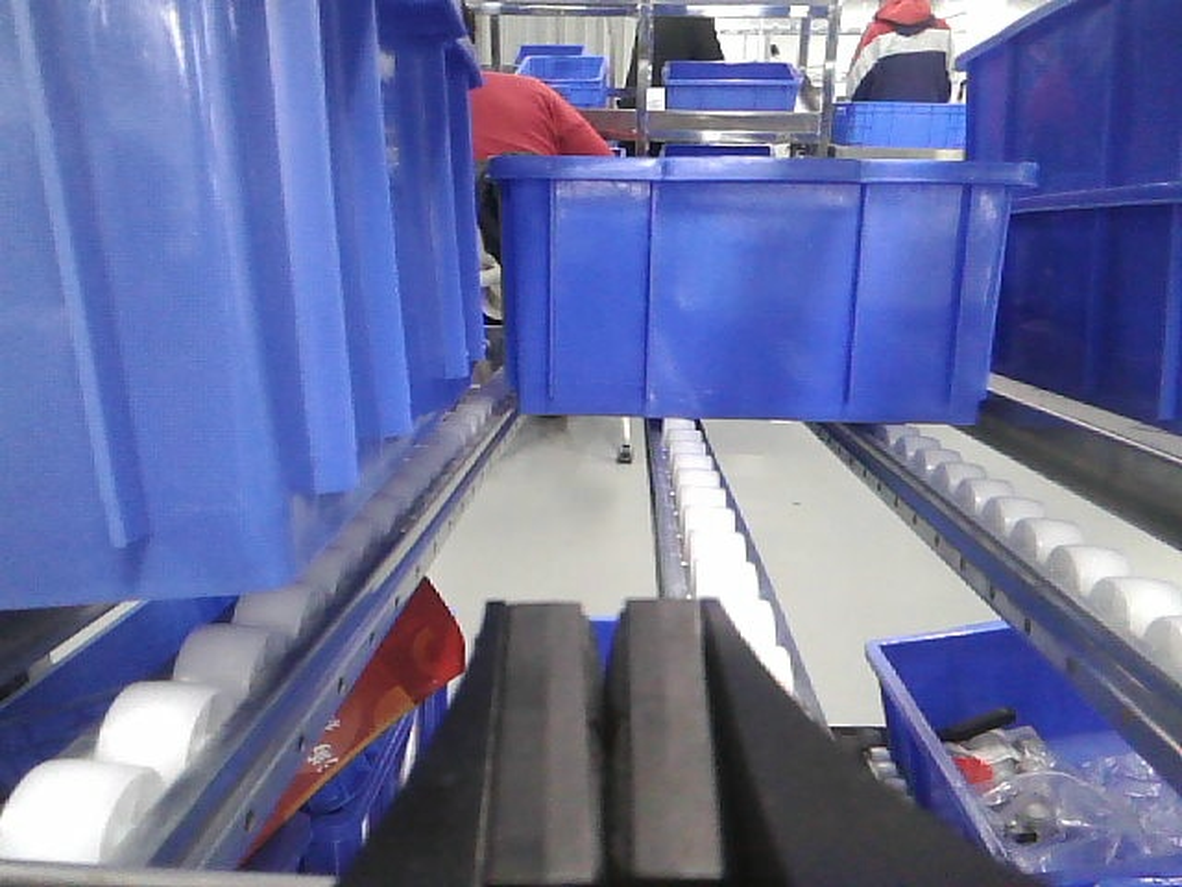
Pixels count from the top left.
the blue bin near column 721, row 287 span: 320 mm
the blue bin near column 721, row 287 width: 169 mm
